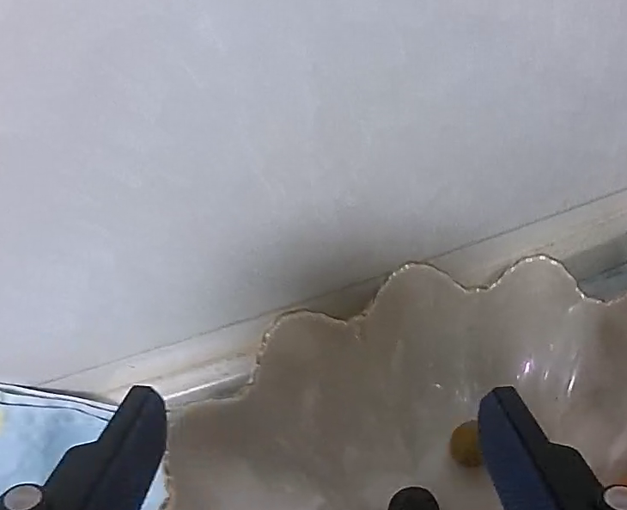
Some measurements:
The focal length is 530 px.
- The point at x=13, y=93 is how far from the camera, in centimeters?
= 14.5
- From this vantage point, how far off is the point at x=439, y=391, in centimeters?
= 23.9
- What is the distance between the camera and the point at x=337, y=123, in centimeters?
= 19.4
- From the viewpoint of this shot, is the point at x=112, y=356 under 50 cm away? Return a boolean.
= true
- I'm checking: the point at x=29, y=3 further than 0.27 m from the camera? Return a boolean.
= false
